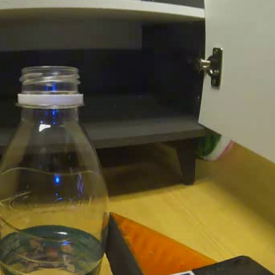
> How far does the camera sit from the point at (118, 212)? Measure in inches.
about 15.3 in
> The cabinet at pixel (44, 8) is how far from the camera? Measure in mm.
about 262 mm
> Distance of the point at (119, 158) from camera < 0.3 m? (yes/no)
no
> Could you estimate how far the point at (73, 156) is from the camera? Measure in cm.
about 10.4 cm
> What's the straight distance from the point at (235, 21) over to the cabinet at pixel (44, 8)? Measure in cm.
about 25.6 cm
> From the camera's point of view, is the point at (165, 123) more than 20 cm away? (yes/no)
yes
